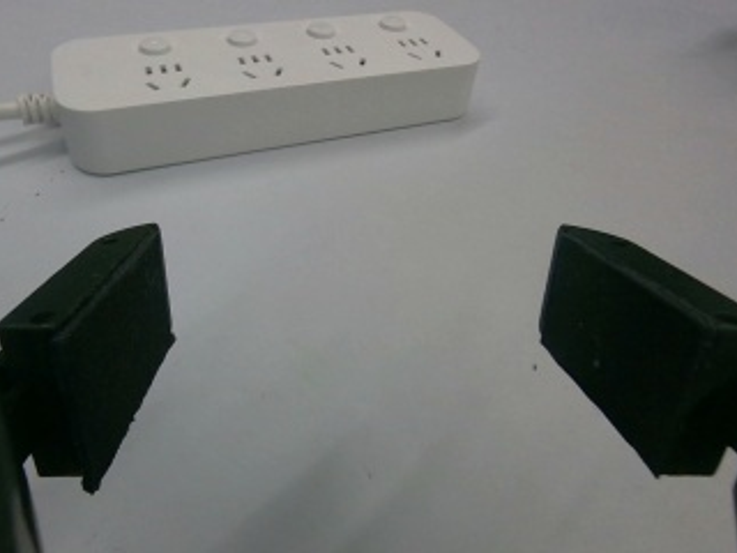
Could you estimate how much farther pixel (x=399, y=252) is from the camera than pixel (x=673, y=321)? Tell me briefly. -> 12.4 cm behind.
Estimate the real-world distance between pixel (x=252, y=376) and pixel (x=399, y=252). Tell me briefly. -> Around 8.0 cm, point to point.
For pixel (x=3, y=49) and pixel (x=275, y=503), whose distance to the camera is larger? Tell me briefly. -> Probably pixel (x=3, y=49).
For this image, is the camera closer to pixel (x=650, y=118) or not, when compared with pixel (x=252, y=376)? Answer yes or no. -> No
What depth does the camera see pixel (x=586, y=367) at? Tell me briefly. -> Looks like 9.7 cm.
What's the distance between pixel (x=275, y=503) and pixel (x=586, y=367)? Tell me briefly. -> Just about 8.6 cm.
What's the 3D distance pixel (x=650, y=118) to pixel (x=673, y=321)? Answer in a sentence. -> They're about 27.3 cm apart.
